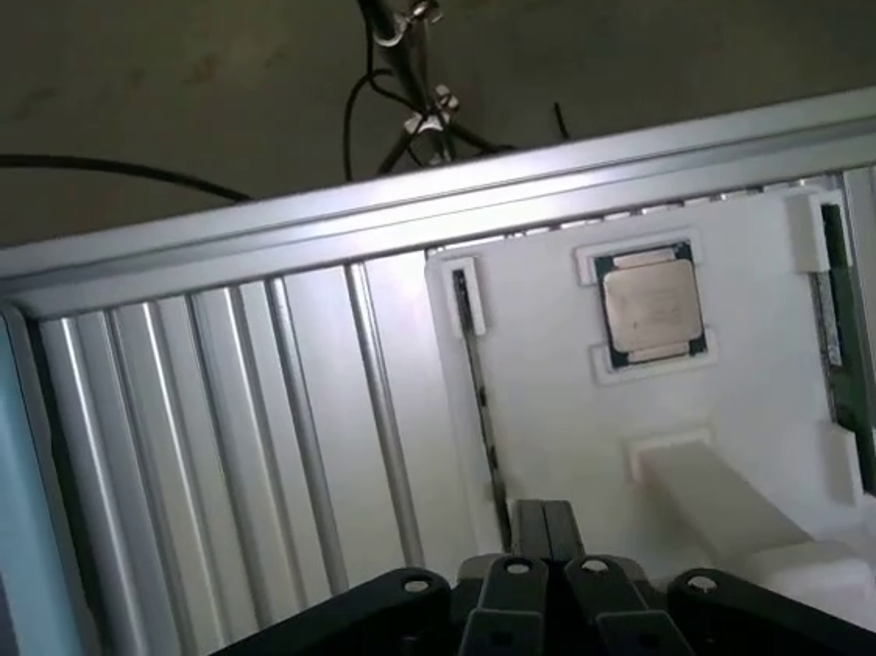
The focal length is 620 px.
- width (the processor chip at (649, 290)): 4 centimeters
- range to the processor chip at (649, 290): 28 centimeters
